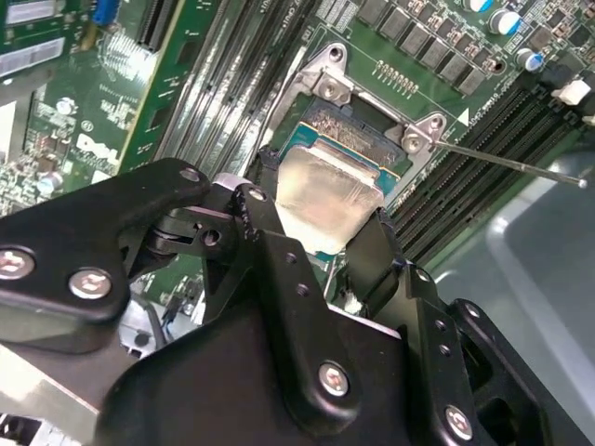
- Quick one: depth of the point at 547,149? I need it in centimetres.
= 17.3
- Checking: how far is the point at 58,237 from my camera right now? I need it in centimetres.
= 6.4
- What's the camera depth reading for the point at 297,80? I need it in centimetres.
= 15.8
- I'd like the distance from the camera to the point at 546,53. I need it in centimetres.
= 14.9
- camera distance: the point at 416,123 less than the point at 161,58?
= no
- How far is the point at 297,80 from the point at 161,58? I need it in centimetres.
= 5.8
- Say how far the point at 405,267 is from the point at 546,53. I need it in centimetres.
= 11.0
